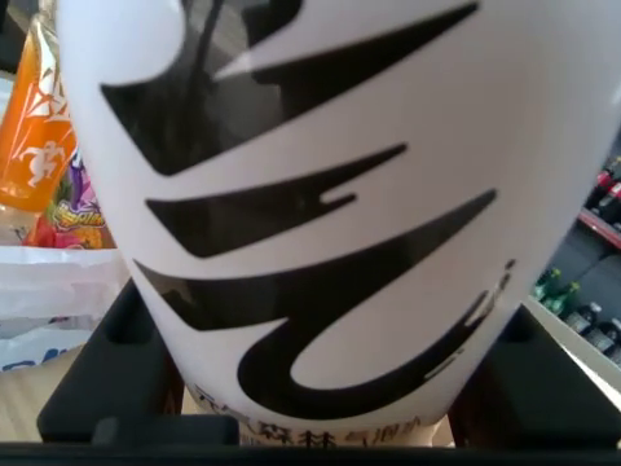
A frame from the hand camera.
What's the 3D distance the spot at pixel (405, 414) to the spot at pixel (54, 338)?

9.6in.

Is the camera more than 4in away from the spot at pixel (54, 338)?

Yes.

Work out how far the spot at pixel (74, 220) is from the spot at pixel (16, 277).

2.3in.

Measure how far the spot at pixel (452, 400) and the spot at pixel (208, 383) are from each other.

1.8in.

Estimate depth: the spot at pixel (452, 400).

3.3in.

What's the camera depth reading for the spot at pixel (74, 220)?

10.3in.

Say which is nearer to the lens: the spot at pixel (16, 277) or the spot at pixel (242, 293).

The spot at pixel (242, 293).

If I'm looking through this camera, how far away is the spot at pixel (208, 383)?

2.9in.

